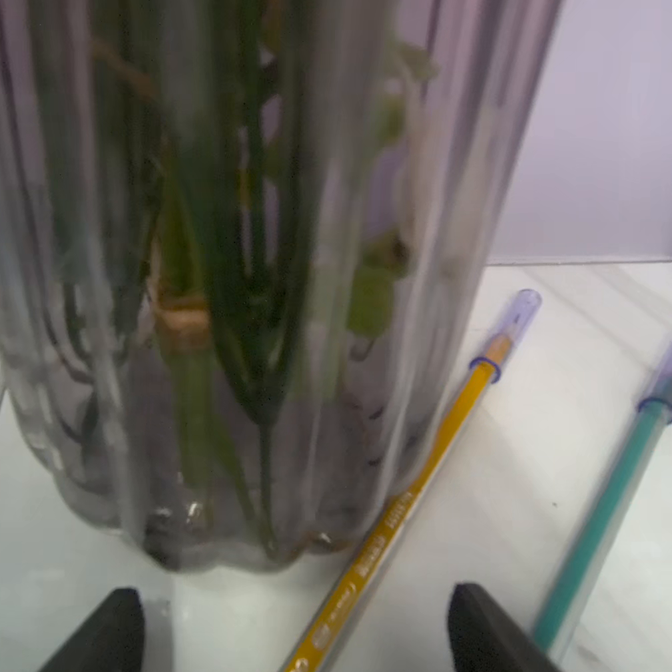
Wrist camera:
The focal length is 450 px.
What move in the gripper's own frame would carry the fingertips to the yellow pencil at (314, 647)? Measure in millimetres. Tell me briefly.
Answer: Should be 5mm to the right, 10mm down and 1mm back.
